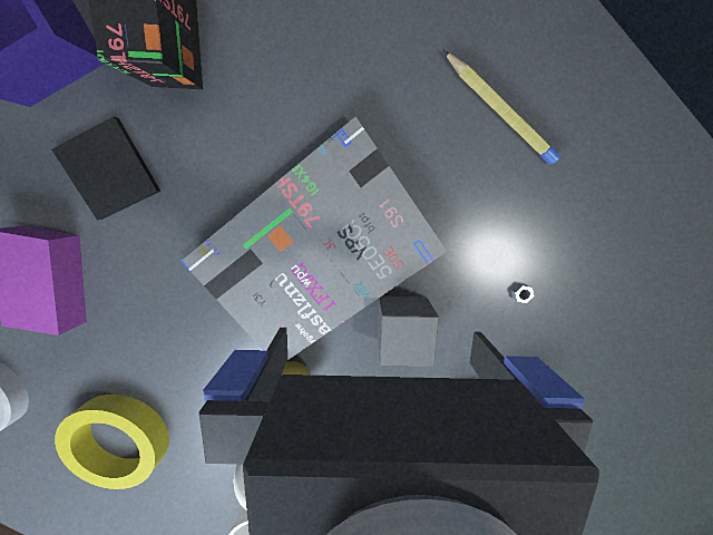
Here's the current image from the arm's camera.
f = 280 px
Query: How far in front of the end effector tip, along its axis, is the nut?
(1) 3.7 cm
(2) 12.7 cm
(3) 6.8 cm
(4) 23.8 cm
Result: 2
Query: What is the remaining forward travel for the fingers to reach the block at pixel x=40, y=280?
(1) 11.1 cm
(2) 7.5 cm
Result: 1
Query: For the gripper to line up with the roll of tape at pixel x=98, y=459, what vertical move in the gripper frame is needed?
(1) 22.4 cm up
(2) 22.4 cm down
Result: 2
Query: Are my finger tips less than 20 cm off from the box at pixel x=149, y=40?
(1) No
(2) Yes
Result: 1
Query: Find: distance between gripper tips and the book.
(1) 27.8 cm
(2) 12.8 cm
Result: 2
Query: What's the spacing between the jaw tips and the tile at pixel x=106, y=168?
(1) 127.2 cm
(2) 268.5 cm
(3) 28.5 cm
(4) 60.3 cm
Result: 3
